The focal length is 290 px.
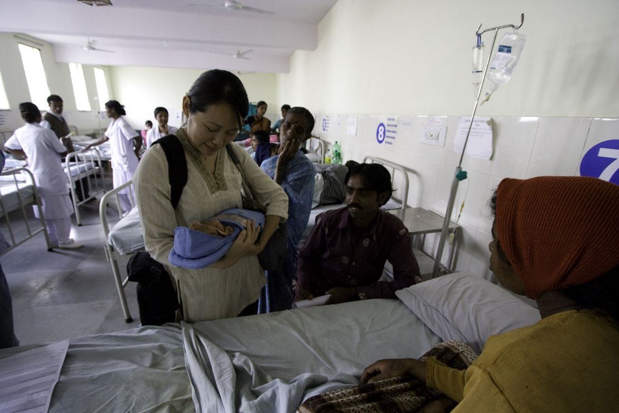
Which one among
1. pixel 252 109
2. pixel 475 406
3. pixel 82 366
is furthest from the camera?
pixel 252 109

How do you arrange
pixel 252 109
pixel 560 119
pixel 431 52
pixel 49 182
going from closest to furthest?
pixel 560 119 → pixel 431 52 → pixel 49 182 → pixel 252 109

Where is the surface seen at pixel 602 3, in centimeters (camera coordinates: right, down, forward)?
(133, -92, 133)

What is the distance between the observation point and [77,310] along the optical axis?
254cm

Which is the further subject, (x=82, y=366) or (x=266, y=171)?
(x=266, y=171)

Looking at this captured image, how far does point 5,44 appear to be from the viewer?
605 cm

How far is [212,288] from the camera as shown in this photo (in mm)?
1255

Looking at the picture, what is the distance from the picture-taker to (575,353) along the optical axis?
0.59m

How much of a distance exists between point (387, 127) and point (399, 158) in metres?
0.42

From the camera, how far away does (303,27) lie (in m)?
5.70

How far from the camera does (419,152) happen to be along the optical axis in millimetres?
2695

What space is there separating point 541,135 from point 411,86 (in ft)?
4.60

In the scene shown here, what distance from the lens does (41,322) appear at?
2373 mm

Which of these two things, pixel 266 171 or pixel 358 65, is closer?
pixel 266 171

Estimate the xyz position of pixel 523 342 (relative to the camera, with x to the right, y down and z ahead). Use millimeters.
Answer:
(459, 292, 630)

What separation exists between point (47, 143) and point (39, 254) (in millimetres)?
1306

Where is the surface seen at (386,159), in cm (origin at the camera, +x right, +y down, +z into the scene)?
(86, -52, 326)

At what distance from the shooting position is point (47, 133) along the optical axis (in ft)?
11.0

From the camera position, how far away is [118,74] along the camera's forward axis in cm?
1056

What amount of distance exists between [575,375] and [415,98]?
2574 mm

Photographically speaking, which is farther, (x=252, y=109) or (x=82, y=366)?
(x=252, y=109)

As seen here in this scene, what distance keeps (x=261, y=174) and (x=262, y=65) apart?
7.77m

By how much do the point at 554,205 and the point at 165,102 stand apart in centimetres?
1235
